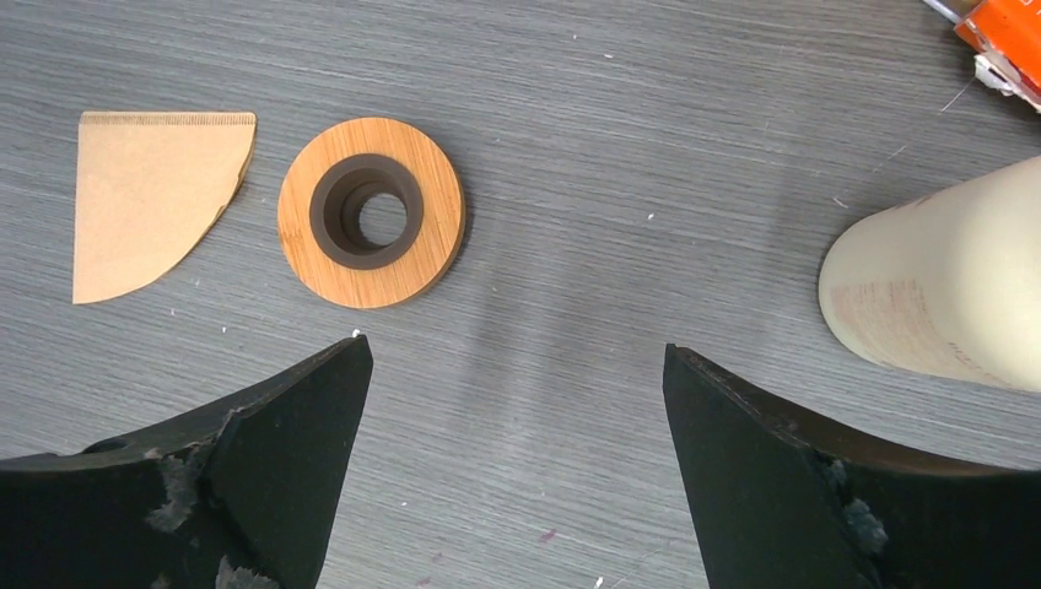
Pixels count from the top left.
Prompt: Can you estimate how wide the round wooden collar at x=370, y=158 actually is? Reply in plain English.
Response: The true width of the round wooden collar at x=370, y=158 is 10.0 cm.

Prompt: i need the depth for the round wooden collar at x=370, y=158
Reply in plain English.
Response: The round wooden collar at x=370, y=158 has a depth from the camera of 27.4 cm.

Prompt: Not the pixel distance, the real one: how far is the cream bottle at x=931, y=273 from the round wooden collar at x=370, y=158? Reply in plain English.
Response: Taking depth into account, the cream bottle at x=931, y=273 and the round wooden collar at x=370, y=158 are 24.6 cm apart.

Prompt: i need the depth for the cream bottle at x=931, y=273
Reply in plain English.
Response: Measured from the camera, the cream bottle at x=931, y=273 is 17.6 cm away.

